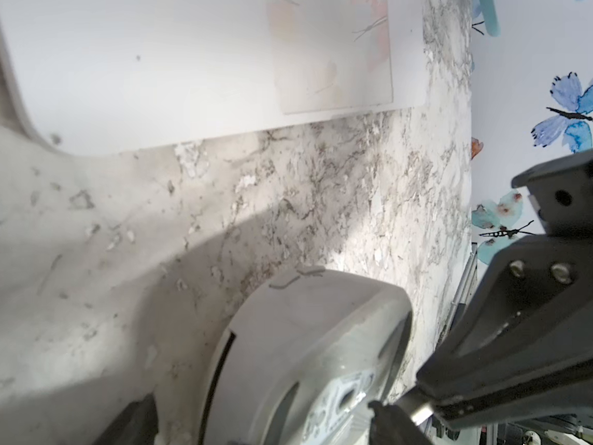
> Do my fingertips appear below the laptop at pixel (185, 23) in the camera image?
Yes.
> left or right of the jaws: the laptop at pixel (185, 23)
It's left for the laptop at pixel (185, 23).
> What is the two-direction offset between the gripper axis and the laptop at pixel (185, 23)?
It's 0.8in left and 3.6in up.
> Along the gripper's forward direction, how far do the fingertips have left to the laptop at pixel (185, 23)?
1.8in in the pointing direction.
